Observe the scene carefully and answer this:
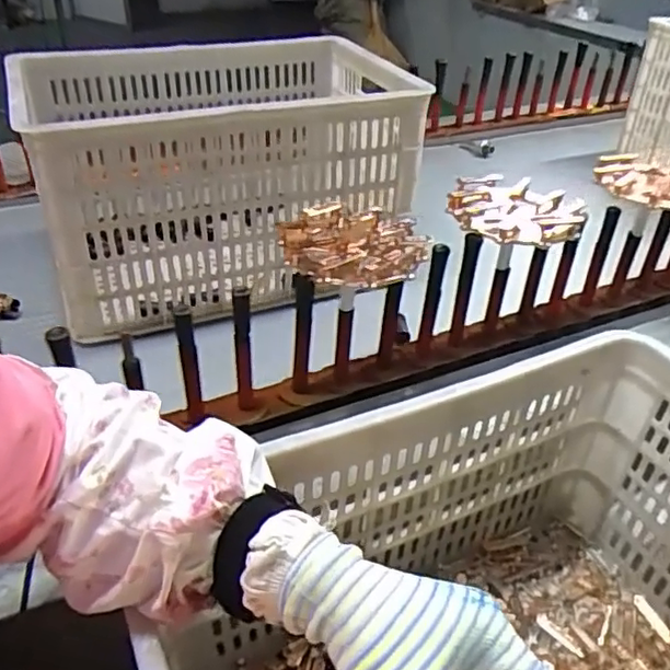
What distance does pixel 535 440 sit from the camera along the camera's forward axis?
0.681 meters

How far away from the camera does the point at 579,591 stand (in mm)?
693

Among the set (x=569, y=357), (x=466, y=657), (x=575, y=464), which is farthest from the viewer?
(x=575, y=464)

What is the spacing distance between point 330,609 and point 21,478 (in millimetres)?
171

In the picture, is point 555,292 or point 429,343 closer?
point 429,343

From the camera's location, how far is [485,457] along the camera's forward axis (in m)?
0.653

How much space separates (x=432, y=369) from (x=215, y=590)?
0.399 metres

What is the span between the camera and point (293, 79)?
3.059ft

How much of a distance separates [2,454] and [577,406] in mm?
543

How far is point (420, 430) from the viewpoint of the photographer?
56.5 cm

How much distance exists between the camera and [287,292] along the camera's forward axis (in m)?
0.831

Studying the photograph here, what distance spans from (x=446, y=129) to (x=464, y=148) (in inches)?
2.28

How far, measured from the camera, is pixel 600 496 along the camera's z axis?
74.4 centimetres

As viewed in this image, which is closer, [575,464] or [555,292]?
[575,464]

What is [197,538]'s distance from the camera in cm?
36.6

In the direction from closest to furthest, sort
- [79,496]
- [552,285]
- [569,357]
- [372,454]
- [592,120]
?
1. [79,496]
2. [372,454]
3. [569,357]
4. [552,285]
5. [592,120]

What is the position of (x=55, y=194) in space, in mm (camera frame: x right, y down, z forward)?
(-275, -138, 642)

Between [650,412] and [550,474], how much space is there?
14.1 cm

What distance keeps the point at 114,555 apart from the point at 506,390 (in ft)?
1.182

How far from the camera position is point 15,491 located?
327 mm

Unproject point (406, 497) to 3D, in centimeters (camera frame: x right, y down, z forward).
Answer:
(6.8, 15.3, 61.4)

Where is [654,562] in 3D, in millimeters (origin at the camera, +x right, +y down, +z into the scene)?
(343, 244, 701)

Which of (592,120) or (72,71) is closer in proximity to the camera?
(72,71)
